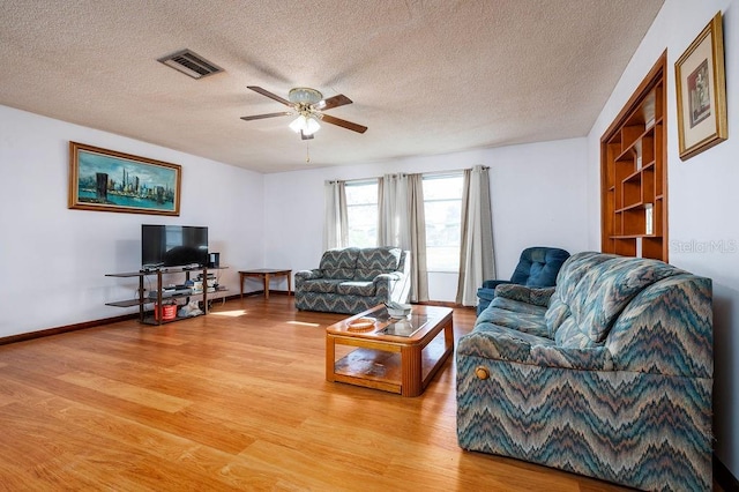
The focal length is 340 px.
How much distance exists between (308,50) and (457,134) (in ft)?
8.27

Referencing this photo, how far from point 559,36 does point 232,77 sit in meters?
2.44

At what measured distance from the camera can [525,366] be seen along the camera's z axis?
1547 millimetres

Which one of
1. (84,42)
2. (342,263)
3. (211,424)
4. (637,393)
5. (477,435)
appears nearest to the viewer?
(637,393)

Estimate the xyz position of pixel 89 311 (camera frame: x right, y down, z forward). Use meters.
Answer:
(-3.41, 0.80, 4.13)

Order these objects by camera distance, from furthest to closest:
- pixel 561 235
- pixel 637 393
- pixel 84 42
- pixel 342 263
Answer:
pixel 342 263, pixel 561 235, pixel 84 42, pixel 637 393

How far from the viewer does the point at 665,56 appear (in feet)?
6.25

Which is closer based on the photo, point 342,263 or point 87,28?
point 87,28

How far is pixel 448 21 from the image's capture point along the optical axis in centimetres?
208

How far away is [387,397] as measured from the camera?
7.44ft

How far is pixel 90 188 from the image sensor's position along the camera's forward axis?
160 inches

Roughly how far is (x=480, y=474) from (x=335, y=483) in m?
0.65

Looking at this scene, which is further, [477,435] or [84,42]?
[84,42]

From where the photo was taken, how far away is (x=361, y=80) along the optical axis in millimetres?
2826

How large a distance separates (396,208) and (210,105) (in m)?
3.13

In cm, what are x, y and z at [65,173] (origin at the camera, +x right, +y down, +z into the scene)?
(-349, -83, 389)

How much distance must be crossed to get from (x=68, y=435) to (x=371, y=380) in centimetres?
173

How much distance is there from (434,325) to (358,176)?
384cm

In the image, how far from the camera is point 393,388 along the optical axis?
2.33m

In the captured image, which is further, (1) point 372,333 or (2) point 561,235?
(2) point 561,235

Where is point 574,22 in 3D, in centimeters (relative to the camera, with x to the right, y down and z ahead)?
(128, -139, 211)

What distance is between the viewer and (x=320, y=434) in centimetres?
182

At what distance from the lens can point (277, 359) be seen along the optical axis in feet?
9.78
